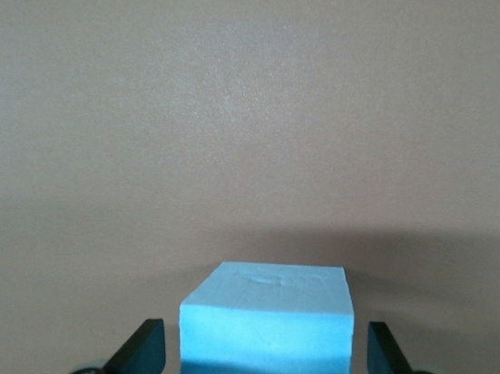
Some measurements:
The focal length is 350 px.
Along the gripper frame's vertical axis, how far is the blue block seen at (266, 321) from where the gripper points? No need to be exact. Up 1 inch
